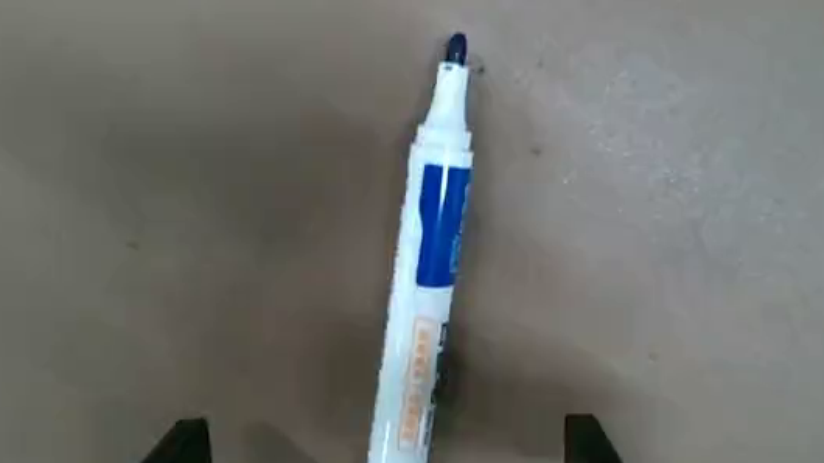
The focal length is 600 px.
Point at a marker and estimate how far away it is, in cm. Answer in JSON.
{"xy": [425, 286], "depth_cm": 14.0}
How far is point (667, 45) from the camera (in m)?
0.142
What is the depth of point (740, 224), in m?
0.145
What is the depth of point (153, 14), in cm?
14.7
